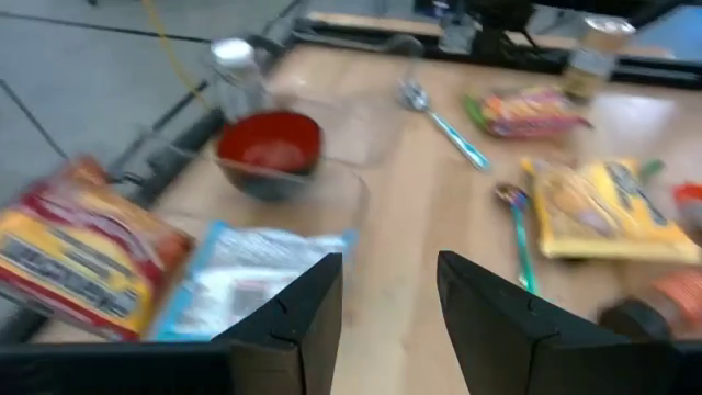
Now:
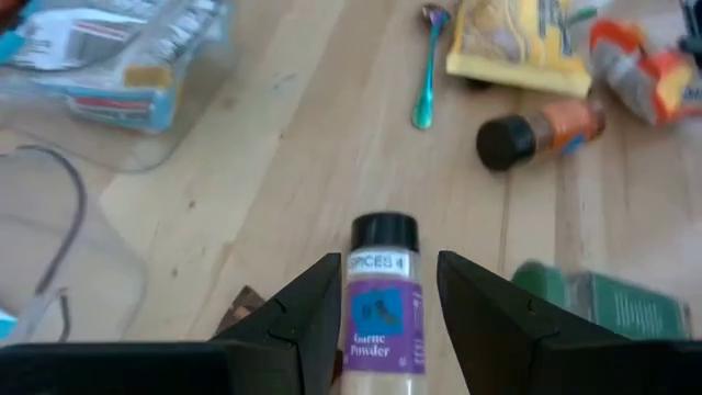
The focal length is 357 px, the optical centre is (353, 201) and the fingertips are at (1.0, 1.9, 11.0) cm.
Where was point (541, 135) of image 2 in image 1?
[671, 317]
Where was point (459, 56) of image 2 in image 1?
[553, 240]
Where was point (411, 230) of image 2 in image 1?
out of view
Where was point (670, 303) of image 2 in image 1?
out of view
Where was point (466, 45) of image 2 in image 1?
[556, 228]
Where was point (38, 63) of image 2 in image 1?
[204, 318]
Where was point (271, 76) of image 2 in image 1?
[380, 282]
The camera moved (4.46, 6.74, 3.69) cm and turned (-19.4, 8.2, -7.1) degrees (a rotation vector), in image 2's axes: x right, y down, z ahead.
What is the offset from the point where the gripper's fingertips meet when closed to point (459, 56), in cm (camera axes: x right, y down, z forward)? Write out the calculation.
Match in image 1: (553, 240)
Lens distortion: small
With the camera's turn undone = (553, 240) rotated by (19.4, -8.2, 7.1) degrees = (493, 139)
Disparity in y = 139 − 56 = 83 px
Pixels from centre = 139 − 201 = -62 px
Depth = (focal length × move down − pixels from centre × move ahead) / disparity = (357 × 6.74 − (-62) × 3.69) / 83 = (2406.18 − (-228.78)) / 83 = 2634.96 / 83 = 31.7 cm
Right of the camera = (x − centre x) × depth / focal length = (459 − 353) × 31.7 / 357 = 9.4 cm
Down from the camera = (y − centre y) × depth / focal length = (56 − 201) × 31.7 / 357 = -12.9 cm
From the fingertips = (right, down, depth) − fingertips = (9.4, -12.9, 31.7) − (1.0, 1.9, 11.0) = (8.4, -14.8, 20.7) cm
Between the fingers? no
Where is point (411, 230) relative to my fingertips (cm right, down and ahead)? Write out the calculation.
Match in image 1: out of view, so can't triangulate
Depth by eye ≈ 21.5 cm
Right of the camera = (x − centre x) × depth / focal length = (411 − 353) × 21.5 / 357 = 3.5 cm
Down from the camera = (y − centre y) × depth / focal length = (230 − 201) × 21.5 / 357 = 1.7 cm
From the fingertips = (right, down, depth) − fingertips = (3.5, 1.7, 21.5) − (1.0, 1.9, 11.0) = (2.5, -0.2, 10.5) cm
Between the fingers? no
